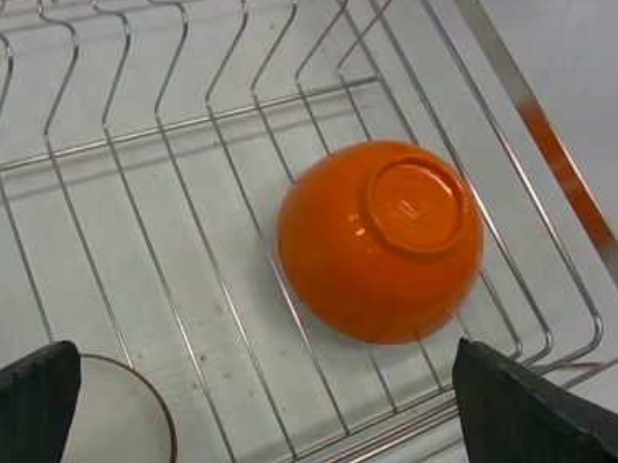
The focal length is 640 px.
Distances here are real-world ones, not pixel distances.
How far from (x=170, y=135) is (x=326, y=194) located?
11.8cm

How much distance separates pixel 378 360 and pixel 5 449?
27.5 centimetres

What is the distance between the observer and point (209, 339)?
34.6 centimetres

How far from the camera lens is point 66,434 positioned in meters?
0.141

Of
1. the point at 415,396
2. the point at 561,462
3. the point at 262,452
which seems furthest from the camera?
the point at 415,396

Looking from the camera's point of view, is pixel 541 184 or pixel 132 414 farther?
pixel 541 184

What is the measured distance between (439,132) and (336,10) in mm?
115

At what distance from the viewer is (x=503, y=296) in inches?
16.00

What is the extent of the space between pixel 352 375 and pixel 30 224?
19.6 centimetres

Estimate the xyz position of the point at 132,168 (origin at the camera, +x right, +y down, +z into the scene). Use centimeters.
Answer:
(-10.3, -3.6, 37.5)

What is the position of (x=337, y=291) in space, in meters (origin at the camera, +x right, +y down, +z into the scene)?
(0.014, 0.030, 0.320)

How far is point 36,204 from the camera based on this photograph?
351mm

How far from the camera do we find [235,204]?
1.257 ft

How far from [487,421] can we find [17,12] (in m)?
0.384

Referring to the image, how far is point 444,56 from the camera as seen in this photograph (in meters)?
0.477

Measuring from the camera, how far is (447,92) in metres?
0.463

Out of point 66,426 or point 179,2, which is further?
point 179,2

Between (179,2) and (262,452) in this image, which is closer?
(262,452)

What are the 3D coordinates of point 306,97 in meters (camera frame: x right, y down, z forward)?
(-0.002, -0.087, 0.428)

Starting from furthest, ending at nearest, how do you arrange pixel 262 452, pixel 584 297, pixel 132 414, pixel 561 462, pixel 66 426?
pixel 584 297 → pixel 262 452 → pixel 132 414 → pixel 66 426 → pixel 561 462

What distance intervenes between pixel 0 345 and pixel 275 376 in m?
0.143

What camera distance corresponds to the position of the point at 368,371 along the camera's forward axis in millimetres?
362

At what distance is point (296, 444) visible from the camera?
335mm
